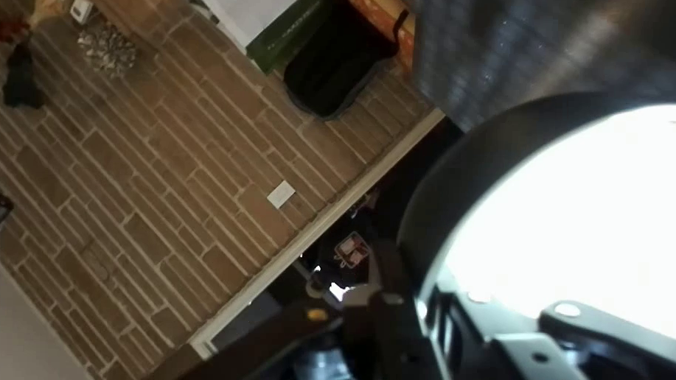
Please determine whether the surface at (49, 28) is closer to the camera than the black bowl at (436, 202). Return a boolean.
false
